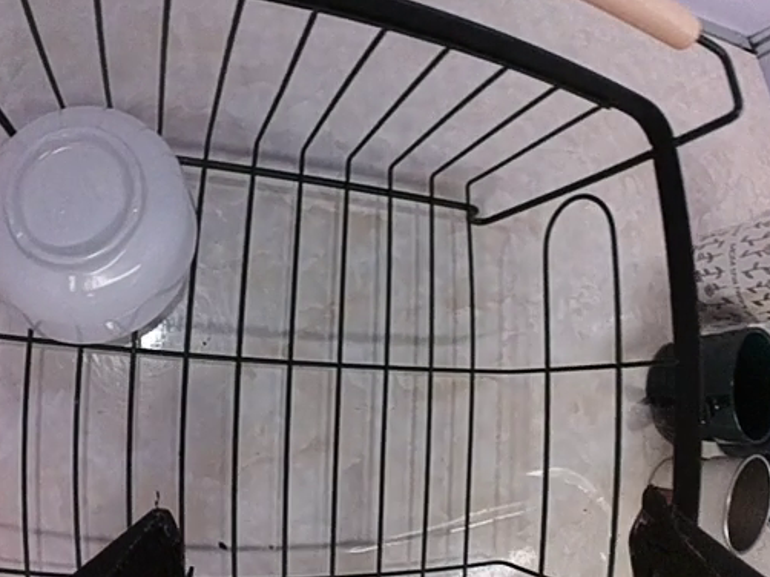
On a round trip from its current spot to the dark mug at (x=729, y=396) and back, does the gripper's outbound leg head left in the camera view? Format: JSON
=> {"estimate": "no"}
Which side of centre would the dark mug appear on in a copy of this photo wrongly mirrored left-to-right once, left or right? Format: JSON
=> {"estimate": "left"}
